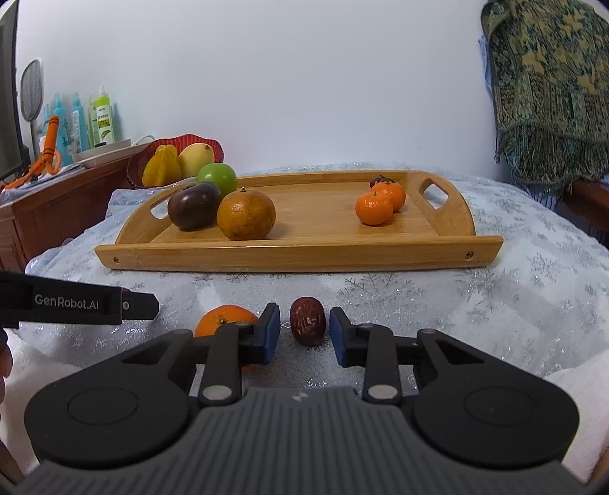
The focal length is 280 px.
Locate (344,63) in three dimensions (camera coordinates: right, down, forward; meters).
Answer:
(0.109, -0.453, 0.608)

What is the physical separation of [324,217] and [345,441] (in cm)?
27.0

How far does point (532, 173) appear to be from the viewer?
19.21 inches

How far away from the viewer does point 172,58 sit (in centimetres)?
64.0

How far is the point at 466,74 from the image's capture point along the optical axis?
56.0 centimetres

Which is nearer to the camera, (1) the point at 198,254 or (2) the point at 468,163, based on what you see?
(1) the point at 198,254

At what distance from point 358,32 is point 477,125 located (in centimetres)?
39.7

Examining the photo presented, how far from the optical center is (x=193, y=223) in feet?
0.963

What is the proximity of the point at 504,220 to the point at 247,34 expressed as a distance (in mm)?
728

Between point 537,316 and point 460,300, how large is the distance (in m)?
0.065

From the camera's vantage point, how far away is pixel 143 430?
0.040m

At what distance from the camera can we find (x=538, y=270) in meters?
0.192

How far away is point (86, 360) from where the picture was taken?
14.7 centimetres

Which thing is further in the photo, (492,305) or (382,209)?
(382,209)

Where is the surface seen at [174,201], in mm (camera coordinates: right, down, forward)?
(-140, -45, 291)

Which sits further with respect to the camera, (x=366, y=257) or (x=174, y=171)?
(x=174, y=171)

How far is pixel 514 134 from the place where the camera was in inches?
19.24
